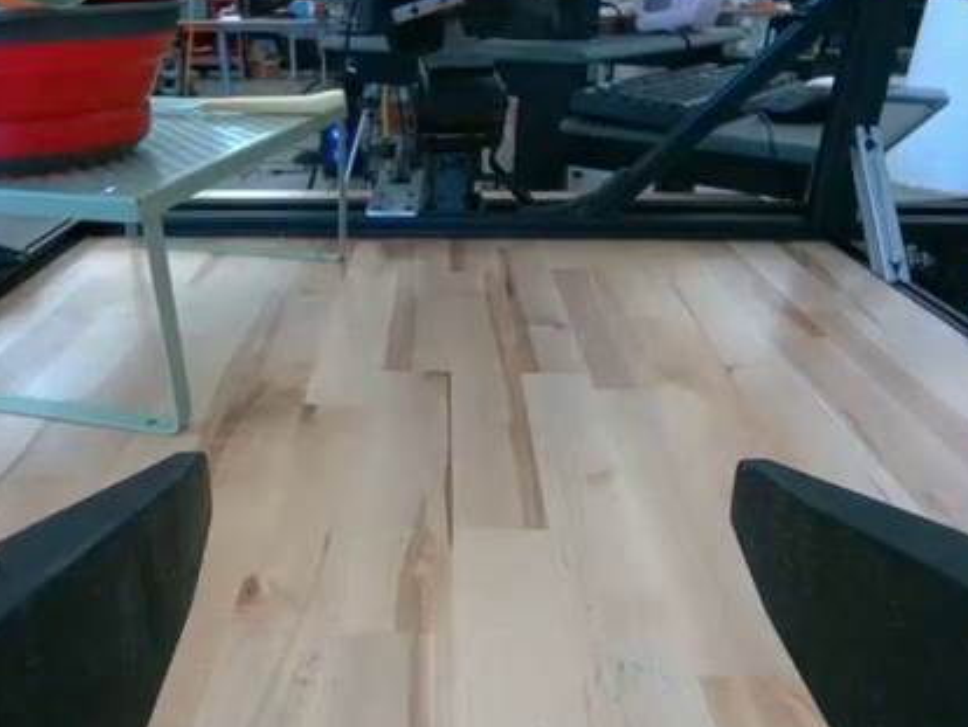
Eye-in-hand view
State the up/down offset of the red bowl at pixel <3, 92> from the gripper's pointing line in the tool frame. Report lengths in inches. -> up by 2.0 inches
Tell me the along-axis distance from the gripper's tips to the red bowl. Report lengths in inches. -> roughly 12.6 inches
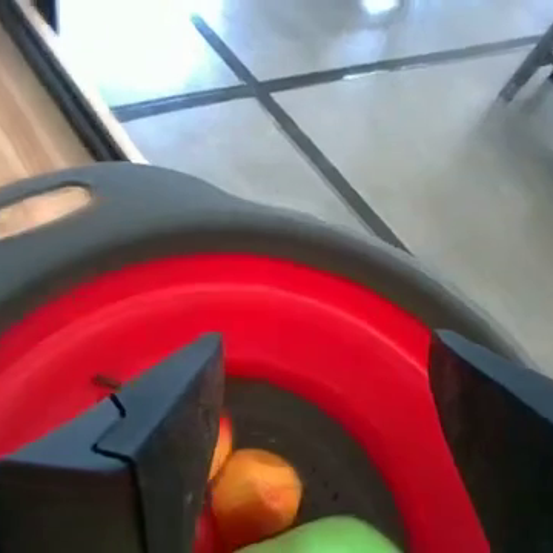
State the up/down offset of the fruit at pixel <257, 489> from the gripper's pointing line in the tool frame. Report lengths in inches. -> down by 2.7 inches
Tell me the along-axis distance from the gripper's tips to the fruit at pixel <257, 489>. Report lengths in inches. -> roughly 1.4 inches
